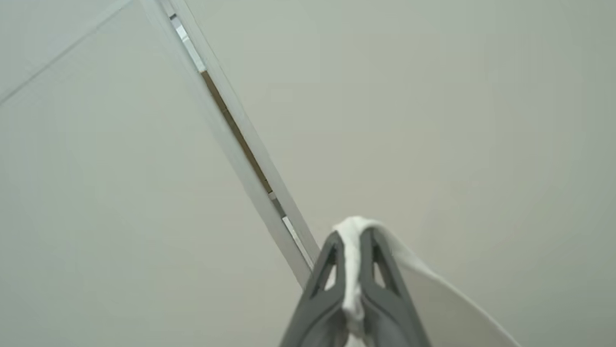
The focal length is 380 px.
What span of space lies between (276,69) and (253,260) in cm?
40.9

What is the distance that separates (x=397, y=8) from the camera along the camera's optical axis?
2.416 ft

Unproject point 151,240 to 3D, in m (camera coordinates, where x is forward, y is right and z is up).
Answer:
(0.873, -0.351, -0.152)

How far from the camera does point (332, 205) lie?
0.800 m

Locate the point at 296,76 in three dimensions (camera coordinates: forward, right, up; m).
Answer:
(0.783, -0.022, 0.190)

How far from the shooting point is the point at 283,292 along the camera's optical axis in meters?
0.837

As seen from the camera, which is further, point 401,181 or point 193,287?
point 193,287

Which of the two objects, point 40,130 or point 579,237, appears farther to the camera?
point 40,130

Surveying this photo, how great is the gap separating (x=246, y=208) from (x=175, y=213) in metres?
0.160

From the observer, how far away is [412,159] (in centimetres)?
76.1

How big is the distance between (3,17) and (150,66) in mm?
335

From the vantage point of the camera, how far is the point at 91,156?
2.820ft

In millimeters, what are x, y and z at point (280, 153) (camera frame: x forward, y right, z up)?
(807, -57, 39)

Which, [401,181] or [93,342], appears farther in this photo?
[93,342]

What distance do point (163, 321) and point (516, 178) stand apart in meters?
0.850

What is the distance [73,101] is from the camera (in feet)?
2.773

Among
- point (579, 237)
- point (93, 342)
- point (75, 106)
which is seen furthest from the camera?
point (93, 342)

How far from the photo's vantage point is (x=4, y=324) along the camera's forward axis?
96.0 cm

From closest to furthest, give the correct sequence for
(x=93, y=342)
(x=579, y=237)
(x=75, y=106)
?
1. (x=579, y=237)
2. (x=75, y=106)
3. (x=93, y=342)

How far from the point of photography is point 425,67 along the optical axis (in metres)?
0.738

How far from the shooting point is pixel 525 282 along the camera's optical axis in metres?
0.733

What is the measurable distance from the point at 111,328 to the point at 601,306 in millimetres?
1109

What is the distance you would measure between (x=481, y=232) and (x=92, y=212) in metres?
0.852
